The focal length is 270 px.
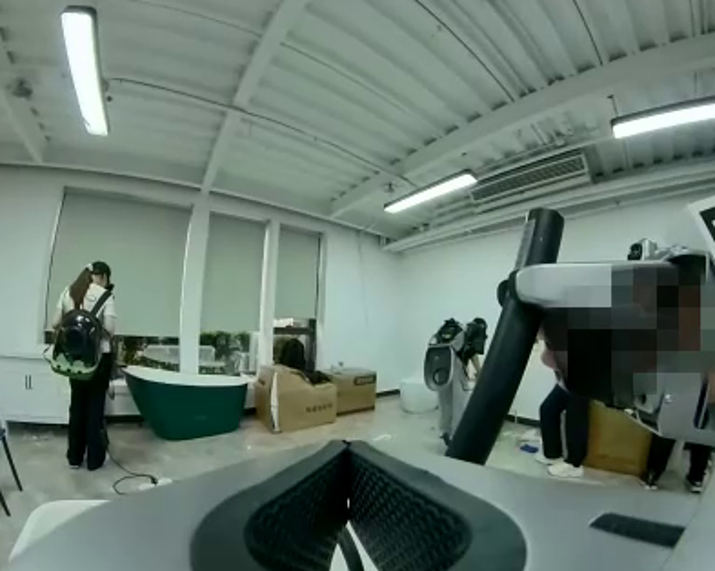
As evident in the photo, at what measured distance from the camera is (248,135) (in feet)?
7.391

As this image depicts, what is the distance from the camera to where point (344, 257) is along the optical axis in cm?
406.6

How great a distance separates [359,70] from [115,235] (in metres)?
2.852

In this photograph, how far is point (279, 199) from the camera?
3.261m

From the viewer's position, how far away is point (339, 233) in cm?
407.1

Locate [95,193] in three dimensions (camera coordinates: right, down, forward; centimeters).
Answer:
(-280.9, -107.3, 221.5)

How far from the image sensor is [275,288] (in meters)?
3.442

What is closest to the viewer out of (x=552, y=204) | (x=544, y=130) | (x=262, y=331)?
(x=544, y=130)

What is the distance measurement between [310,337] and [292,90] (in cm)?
291.3

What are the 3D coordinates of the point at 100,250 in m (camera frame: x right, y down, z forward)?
(-2.700, -0.438, 2.247)

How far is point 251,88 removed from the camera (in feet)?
5.091

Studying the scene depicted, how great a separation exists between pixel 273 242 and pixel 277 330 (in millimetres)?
1143

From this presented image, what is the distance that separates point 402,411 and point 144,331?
3.250 m

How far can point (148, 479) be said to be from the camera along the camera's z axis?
1289 mm

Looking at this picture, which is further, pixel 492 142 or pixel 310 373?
pixel 310 373

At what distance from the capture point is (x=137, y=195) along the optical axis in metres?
2.460

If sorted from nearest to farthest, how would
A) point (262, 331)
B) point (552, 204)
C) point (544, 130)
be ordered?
point (544, 130) < point (552, 204) < point (262, 331)

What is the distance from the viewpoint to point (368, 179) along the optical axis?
3.086m

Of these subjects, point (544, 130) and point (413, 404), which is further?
point (413, 404)

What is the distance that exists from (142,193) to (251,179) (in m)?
1.254

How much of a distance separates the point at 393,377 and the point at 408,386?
3.025 ft

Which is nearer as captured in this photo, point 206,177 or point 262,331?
point 206,177

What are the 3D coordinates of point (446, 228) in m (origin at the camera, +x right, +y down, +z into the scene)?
(1.173, -0.763, 3.544)
